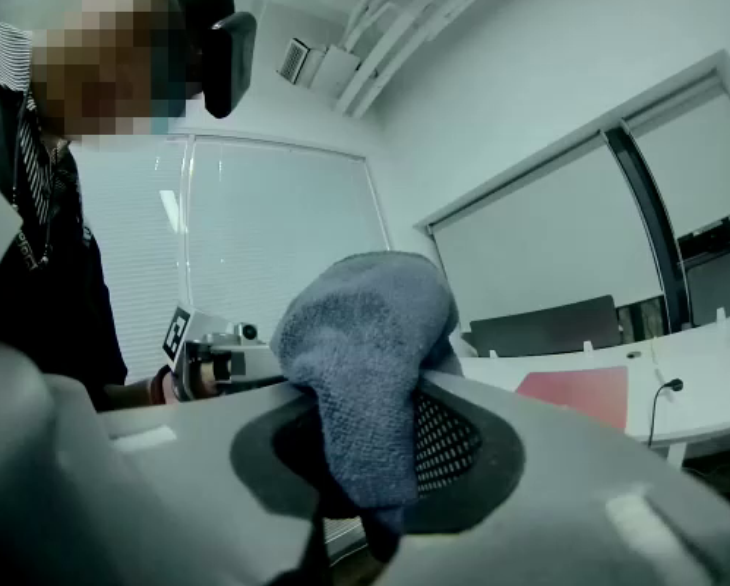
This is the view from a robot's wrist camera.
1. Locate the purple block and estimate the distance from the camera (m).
Not in frame
2. Is there a blue cloth in this image?
Yep
